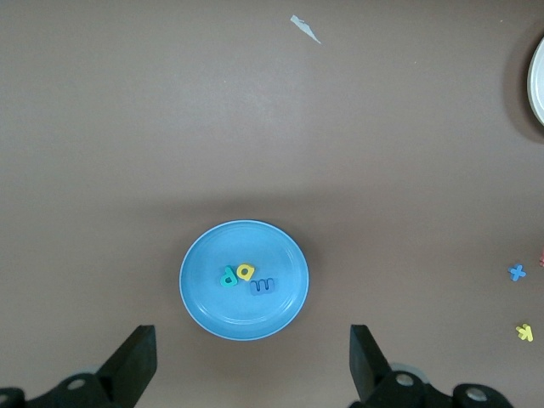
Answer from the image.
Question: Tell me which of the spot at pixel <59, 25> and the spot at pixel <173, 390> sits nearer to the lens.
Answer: spot at pixel <59, 25>

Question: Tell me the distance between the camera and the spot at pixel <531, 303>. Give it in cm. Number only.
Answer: 58.2

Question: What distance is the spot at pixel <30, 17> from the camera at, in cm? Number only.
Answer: 43.5

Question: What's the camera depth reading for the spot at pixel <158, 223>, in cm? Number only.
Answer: 50.2

